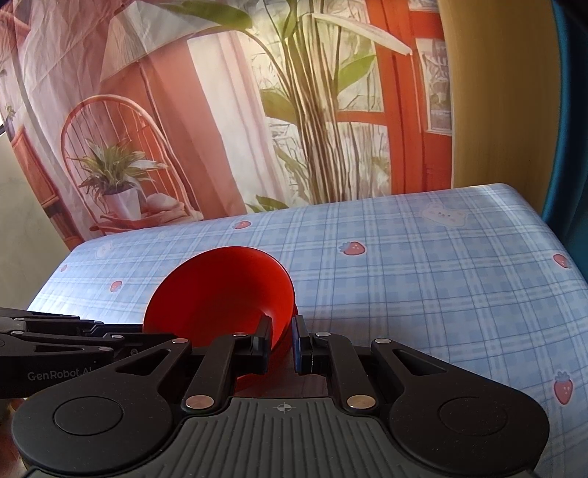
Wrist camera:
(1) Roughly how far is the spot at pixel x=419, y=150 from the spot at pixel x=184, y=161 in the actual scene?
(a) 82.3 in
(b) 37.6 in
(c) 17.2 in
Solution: c
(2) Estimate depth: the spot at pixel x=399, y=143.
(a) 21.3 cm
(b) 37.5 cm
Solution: b
